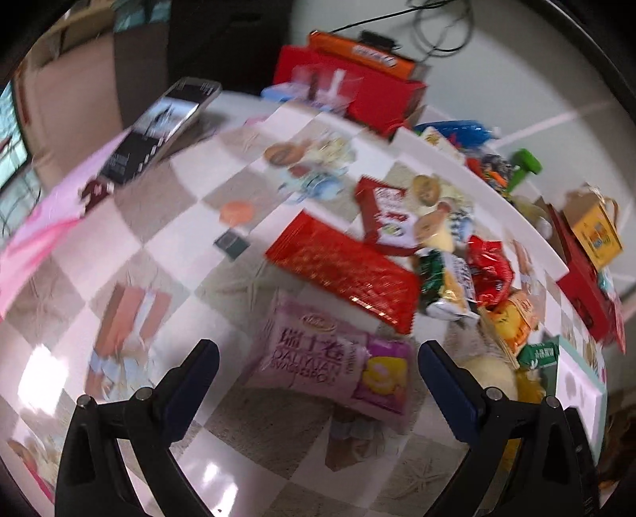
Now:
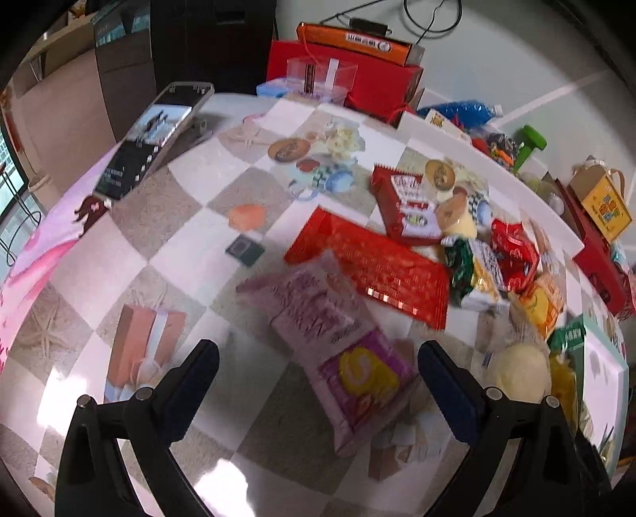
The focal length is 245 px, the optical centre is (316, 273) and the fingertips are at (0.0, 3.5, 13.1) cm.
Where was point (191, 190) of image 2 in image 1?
[189, 184]
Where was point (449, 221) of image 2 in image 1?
[427, 234]
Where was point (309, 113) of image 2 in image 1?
[308, 121]
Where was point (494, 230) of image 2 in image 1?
[470, 246]
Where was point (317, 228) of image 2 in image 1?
[299, 230]
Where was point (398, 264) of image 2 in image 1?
[370, 269]
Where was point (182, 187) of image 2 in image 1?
[181, 181]
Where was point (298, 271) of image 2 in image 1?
[277, 268]
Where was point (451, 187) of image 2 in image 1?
[435, 202]
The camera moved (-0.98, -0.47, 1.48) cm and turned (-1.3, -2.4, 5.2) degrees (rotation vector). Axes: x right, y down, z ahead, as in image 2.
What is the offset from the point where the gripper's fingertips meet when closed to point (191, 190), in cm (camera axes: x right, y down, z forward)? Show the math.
In image 1: (189, 184)
Lens distortion: too large to triangulate
Depth: about 18.2 cm
Right of the camera: about -10.8 cm
Down from the camera: about -7.1 cm
Offset = (right, down, depth) - fingertips = (-10.8, -7.1, 18.2) - (0.0, 3.5, 13.1) = (-10.8, -10.6, 5.1) cm
Between the fingers? no
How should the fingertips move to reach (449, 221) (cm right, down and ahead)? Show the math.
In image 1: (427, 234)
Lens distortion: too large to triangulate
Depth: about 18.4 cm
Right of the camera: about 11.4 cm
Down from the camera: about -4.4 cm
Offset = (right, down, depth) - fingertips = (11.4, -4.4, 18.4) - (0.0, 3.5, 13.1) = (11.4, -7.9, 5.3) cm
Between the fingers? no
